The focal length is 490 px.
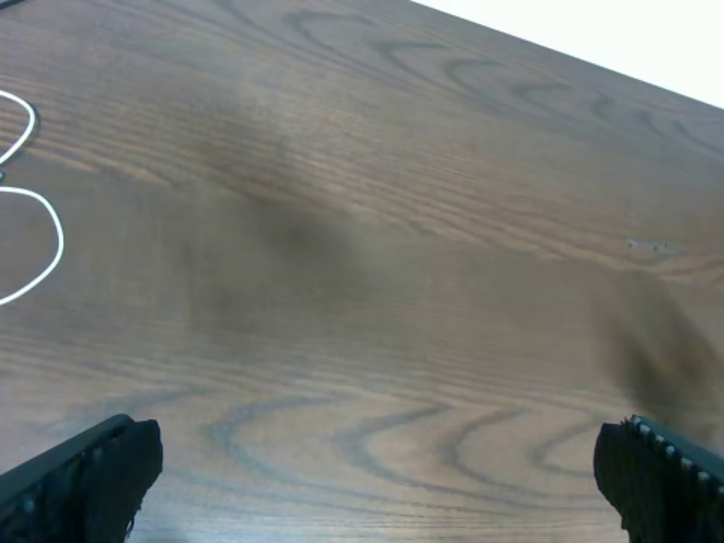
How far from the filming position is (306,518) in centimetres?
39.7

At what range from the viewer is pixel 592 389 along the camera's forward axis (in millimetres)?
523

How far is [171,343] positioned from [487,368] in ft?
0.986

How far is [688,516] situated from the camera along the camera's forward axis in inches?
2.71

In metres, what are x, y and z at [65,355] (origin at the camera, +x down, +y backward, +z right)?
(0.065, -0.388, -0.230)

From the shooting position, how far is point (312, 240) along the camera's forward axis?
1.594 ft

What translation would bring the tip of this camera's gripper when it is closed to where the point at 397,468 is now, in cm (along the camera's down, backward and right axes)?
(14.1, -33.7, 2.9)

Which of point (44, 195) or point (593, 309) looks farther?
point (593, 309)

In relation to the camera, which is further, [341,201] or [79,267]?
[341,201]

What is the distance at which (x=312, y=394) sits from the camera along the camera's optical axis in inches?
17.08

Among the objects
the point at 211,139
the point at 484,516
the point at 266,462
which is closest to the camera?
the point at 266,462

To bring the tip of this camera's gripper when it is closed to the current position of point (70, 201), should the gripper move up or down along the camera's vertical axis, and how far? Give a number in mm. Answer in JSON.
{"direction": "up", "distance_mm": 94}

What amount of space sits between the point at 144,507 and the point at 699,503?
0.090m

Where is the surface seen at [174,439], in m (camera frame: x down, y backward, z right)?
(0.132, -0.389, -0.147)

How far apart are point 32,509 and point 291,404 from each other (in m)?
0.371

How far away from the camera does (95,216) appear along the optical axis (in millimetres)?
432

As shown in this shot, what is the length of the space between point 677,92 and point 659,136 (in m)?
0.122

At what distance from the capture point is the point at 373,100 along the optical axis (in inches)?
22.52

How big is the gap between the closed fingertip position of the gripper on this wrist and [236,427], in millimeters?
342

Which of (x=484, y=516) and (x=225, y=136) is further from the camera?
(x=225, y=136)

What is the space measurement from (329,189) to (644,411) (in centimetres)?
42.8

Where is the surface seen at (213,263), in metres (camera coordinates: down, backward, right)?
(-0.007, -0.448, -0.134)

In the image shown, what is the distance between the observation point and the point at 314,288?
46.9 cm

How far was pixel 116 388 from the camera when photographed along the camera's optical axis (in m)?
0.390

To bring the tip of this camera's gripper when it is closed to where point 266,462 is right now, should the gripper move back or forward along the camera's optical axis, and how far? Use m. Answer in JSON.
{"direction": "forward", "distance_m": 0.308}

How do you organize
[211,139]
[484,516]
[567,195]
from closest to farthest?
1. [484,516]
2. [211,139]
3. [567,195]

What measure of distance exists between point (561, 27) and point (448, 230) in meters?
0.379
